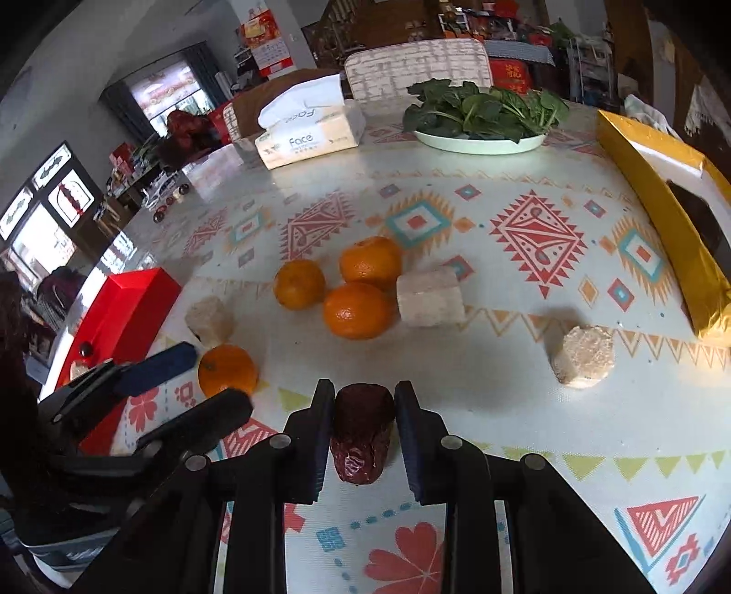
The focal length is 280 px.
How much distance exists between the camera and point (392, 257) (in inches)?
5.96

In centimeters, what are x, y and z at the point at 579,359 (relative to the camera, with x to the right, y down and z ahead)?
(9.7, 1.9, 9.5)

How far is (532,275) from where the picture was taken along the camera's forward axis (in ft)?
0.48

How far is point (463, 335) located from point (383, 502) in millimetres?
92

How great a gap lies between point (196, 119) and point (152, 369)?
3.88 m

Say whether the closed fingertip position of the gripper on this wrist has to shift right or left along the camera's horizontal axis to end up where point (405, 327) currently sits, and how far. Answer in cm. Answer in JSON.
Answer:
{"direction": "right", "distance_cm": 2.3}

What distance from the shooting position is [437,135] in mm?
241

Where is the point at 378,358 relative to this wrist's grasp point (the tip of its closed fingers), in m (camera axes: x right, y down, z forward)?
(0.008, -0.014, 0.018)

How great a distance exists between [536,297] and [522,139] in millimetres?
179

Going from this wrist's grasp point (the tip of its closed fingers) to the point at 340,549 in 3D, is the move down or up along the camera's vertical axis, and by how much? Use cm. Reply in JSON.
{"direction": "down", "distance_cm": 7.1}

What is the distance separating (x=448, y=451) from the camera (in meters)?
0.07

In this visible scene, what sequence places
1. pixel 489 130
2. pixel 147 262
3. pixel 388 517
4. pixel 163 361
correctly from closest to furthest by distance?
pixel 388 517, pixel 163 361, pixel 489 130, pixel 147 262

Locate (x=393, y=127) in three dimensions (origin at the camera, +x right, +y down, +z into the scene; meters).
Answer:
(0.047, -0.270, 0.336)

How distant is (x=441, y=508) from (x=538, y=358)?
0.279ft

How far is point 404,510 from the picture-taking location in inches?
3.96

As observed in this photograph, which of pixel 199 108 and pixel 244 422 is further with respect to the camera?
pixel 199 108

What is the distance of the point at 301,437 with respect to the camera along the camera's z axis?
8.2 cm

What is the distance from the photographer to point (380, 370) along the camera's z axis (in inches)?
5.65

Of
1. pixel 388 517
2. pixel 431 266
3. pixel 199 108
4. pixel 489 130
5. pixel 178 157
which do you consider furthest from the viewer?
pixel 199 108

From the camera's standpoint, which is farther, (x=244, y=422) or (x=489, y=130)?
(x=489, y=130)

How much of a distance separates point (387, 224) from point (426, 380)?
0.13 metres

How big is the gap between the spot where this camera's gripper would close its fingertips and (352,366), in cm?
2.3

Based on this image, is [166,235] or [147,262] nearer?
[147,262]

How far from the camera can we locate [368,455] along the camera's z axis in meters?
0.10

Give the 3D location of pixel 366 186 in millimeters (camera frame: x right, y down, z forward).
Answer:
(5, -124, 251)

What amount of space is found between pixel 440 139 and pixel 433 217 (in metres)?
0.12

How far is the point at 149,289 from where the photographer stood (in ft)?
0.71
